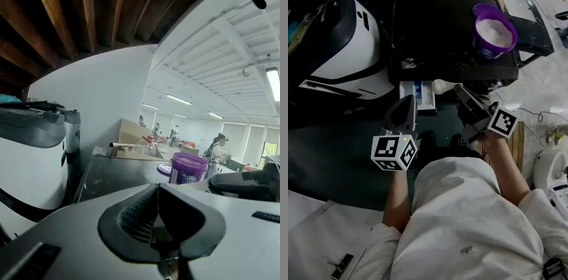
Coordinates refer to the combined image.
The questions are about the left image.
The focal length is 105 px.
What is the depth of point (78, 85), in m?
1.16
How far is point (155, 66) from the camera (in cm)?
201.6
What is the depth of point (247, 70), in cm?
124.7
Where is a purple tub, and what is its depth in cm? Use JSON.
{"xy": [188, 167], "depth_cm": 38.7}
